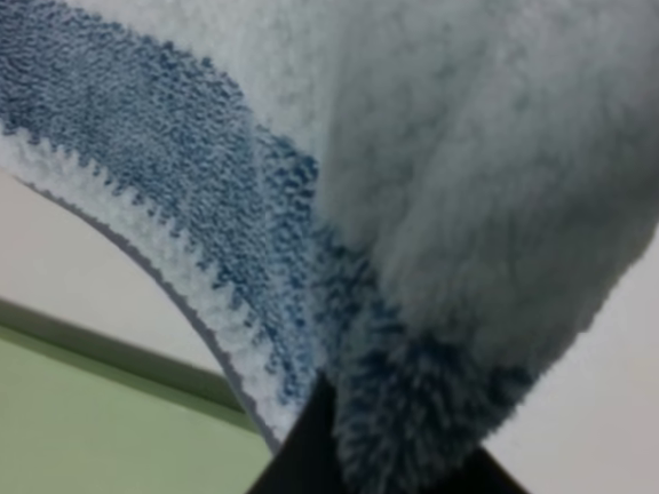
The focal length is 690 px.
Input: Report the point-to-point distance between point 29,317 and point 159,447. Use centimetres.
Output: 8.3 centimeters
Input: Relative to the camera, is point 312,414 farther off than point 29,317? Write 1 for yes and 0 for no.
Output: 0
Input: I need the actual distance from point 624,388 to point 26,446, not the on-screen one. Use centimetres.
Output: 28.1 centimeters
Input: What's the camera depth reading for point 159,447 (centimetres)?
Output: 31.0 centimeters
Input: What's the camera's distance to point 552,439 (centimetres)?
Output: 23.5 centimeters
Input: Distance of point 624,388 from the lens (centimetres)?
Output: 21.9 centimeters
Input: Is point 175,320 more remote from the camera than point 26,446? Write 1 for yes and 0 for no.
Output: 0
